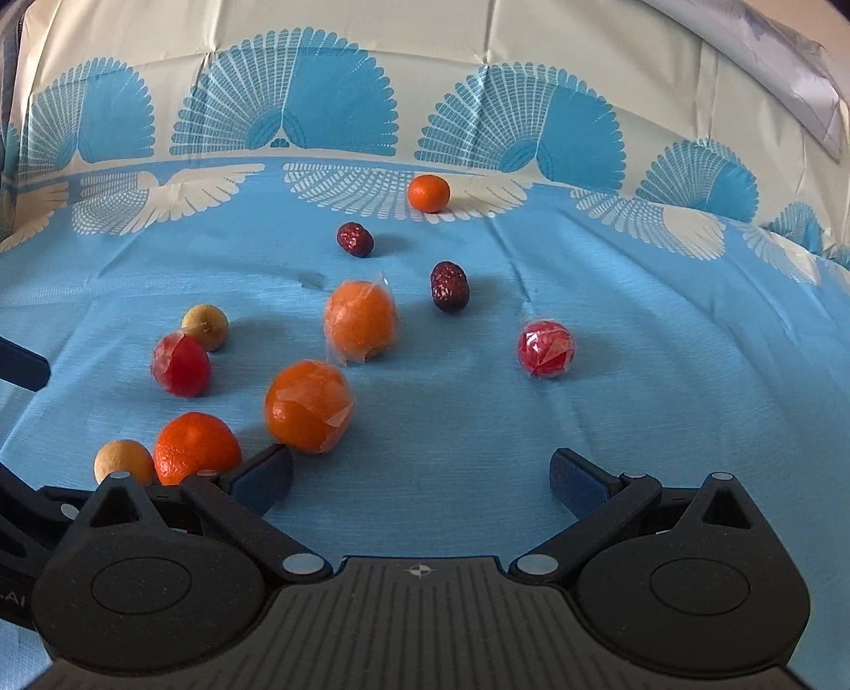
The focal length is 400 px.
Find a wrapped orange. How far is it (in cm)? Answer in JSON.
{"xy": [308, 406], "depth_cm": 14.1}
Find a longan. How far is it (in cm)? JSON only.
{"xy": [124, 462], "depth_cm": 11.9}
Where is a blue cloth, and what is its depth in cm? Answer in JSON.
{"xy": [478, 425], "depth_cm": 17.4}
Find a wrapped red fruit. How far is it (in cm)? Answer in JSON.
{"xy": [179, 364], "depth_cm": 15.9}
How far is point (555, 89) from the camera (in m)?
0.38
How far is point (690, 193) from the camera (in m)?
0.45
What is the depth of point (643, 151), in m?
0.42
